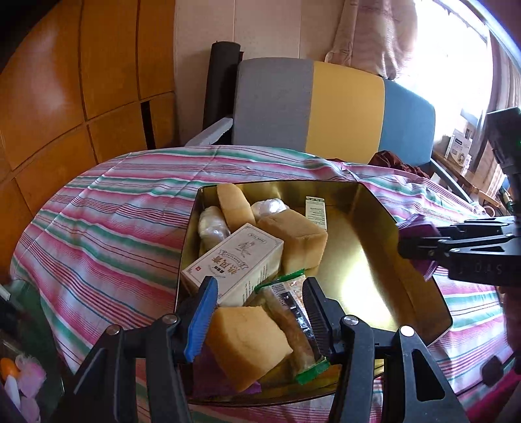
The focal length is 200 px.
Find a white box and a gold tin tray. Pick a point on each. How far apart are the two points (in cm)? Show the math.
White box: pixel (246, 259), depth ≈ 18.2 cm
Gold tin tray: pixel (362, 270), depth ≈ 23.4 cm
Offset across the image ≈ 15.0 cm
Depth offset = 23.4 − 18.2 = 5.2 cm
Distance = √(offset across the image² + depth offset²) = √(15.0² + 5.2²) = 15.9 cm
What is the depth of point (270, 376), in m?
0.143
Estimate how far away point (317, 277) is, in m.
0.227
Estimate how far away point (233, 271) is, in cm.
17.1
